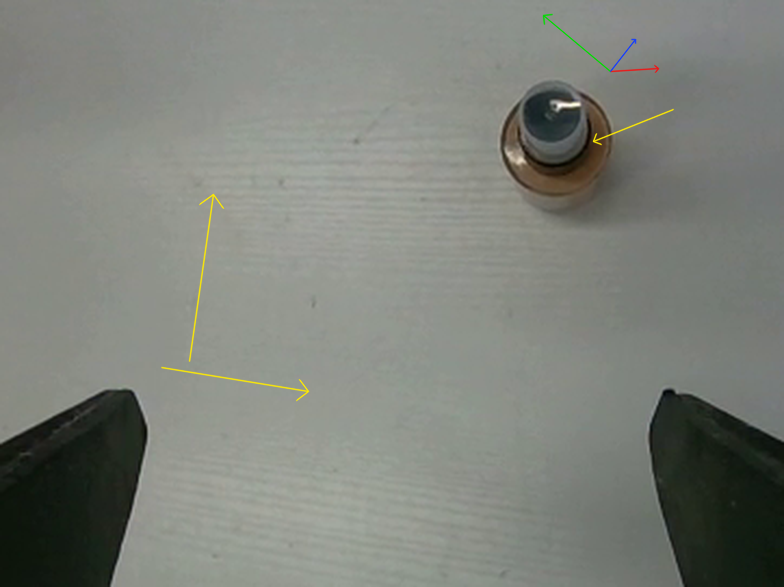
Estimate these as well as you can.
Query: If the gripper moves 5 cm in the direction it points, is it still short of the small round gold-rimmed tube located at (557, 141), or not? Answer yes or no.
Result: yes
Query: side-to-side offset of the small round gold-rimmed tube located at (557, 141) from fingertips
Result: 4.7 cm right
